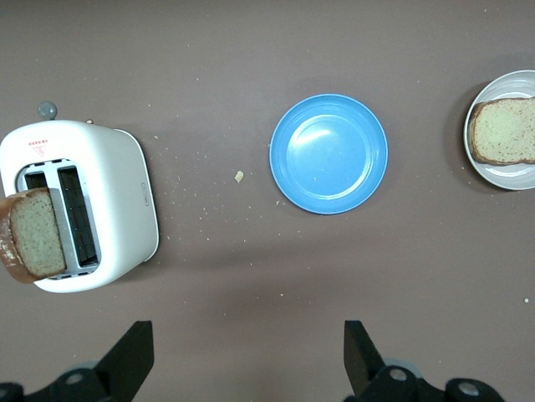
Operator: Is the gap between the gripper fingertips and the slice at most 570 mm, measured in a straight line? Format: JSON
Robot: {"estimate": true}
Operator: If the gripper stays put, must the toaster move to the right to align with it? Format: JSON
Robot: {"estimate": true}
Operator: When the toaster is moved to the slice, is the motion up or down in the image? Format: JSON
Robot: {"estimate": "down"}
